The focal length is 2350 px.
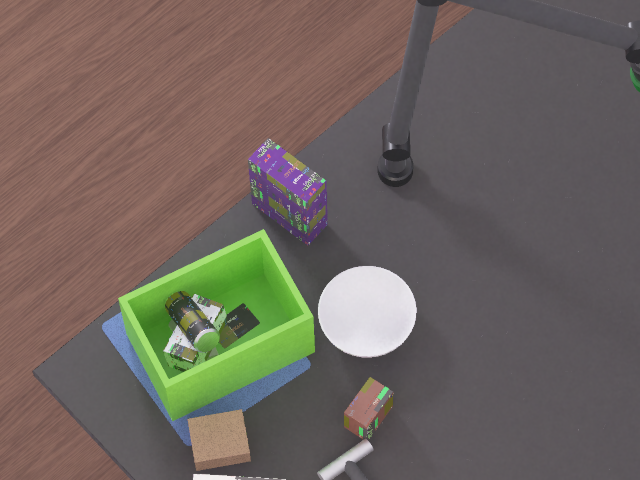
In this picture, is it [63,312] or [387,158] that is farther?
[63,312]

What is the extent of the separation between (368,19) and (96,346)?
1538mm

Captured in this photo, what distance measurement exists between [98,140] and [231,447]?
4.727 ft

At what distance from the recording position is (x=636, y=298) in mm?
4483

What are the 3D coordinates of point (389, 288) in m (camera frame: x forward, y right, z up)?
(4.472, 0.132, -0.092)

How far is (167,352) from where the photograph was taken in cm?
431.9

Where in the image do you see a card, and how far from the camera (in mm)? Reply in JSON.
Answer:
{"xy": [237, 325], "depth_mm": 4466}

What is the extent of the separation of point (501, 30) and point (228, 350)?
2.887 ft

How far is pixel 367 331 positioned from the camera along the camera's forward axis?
4459mm

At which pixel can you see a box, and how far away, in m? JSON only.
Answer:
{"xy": [368, 409], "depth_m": 4.312}

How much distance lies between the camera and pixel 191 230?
5463 mm

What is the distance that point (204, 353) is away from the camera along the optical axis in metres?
4.350

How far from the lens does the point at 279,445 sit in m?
4.368

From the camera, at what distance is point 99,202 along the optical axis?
5497 millimetres

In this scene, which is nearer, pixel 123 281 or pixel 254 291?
pixel 254 291

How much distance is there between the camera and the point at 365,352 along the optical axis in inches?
174.16

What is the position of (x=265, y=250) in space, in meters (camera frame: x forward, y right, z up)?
(4.377, -0.101, -0.020)

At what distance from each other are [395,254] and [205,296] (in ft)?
1.238
